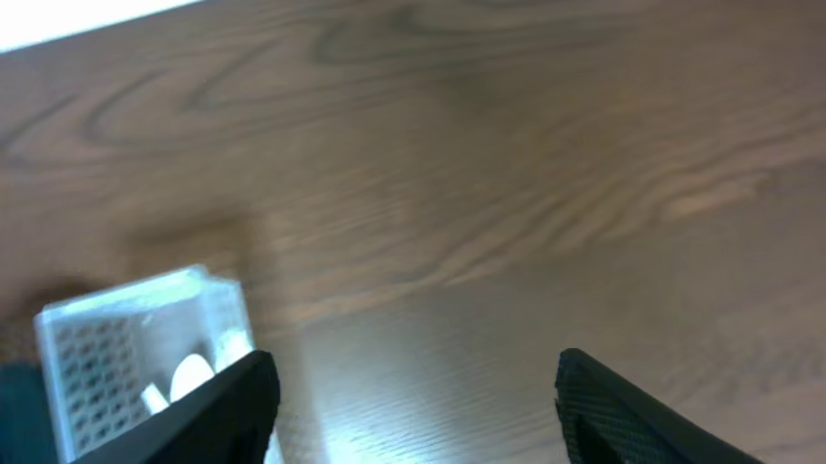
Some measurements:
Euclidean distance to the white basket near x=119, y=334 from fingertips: 38 cm
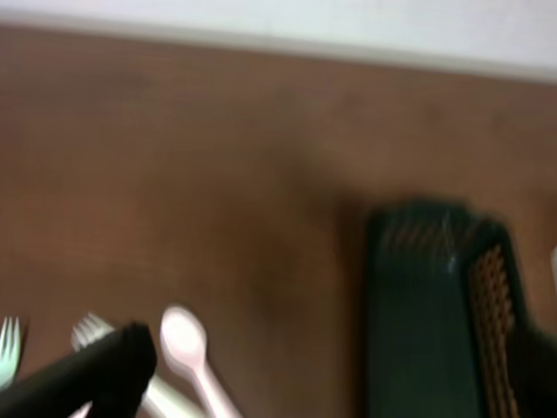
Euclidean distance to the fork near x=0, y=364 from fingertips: 36 cm
